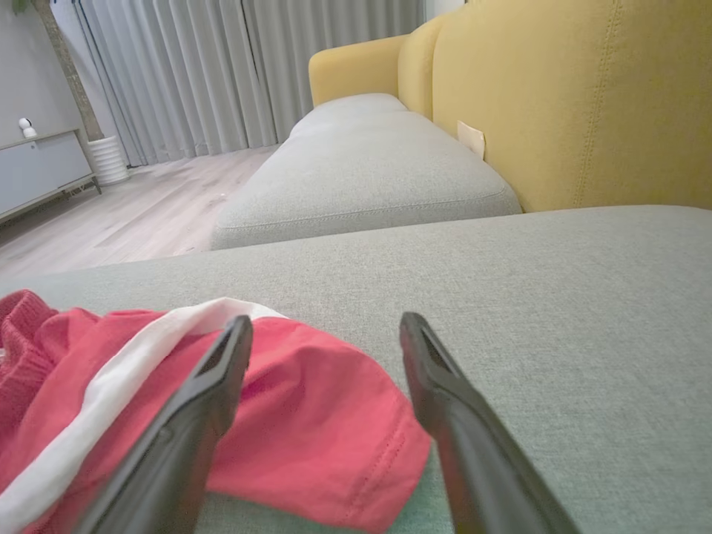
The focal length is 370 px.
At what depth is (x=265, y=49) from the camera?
11.047 feet

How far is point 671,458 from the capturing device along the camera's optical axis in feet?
0.52

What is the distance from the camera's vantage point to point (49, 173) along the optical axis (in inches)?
89.81

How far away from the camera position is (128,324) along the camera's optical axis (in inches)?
7.16

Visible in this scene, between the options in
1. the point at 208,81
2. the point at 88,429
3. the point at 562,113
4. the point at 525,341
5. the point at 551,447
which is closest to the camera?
the point at 88,429

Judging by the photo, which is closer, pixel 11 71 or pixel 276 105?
pixel 11 71

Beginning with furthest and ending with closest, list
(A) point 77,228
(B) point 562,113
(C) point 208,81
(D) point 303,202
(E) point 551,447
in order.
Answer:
(C) point 208,81
(A) point 77,228
(D) point 303,202
(B) point 562,113
(E) point 551,447

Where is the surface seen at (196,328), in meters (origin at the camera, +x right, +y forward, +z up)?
(-0.082, 0.180, -0.032)

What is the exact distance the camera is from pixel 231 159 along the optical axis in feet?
10.73

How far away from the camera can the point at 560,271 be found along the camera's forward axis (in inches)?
11.67

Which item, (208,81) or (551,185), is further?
(208,81)

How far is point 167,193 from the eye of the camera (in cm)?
243.1

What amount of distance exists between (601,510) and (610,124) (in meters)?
0.51

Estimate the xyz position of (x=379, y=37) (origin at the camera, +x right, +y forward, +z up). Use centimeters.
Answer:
(19.6, 337.0, 201.1)

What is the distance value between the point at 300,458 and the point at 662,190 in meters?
0.60

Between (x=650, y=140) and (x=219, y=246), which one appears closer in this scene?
(x=650, y=140)

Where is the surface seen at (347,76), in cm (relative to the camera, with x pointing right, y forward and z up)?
(-6.6, 266.7, 133.7)

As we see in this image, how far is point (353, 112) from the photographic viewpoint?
1.71 m

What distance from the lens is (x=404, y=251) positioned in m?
0.36

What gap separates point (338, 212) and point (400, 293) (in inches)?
14.25

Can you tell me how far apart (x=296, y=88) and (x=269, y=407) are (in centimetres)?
383.3

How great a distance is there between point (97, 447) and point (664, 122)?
0.65 metres

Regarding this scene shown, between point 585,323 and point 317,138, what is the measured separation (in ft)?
3.39
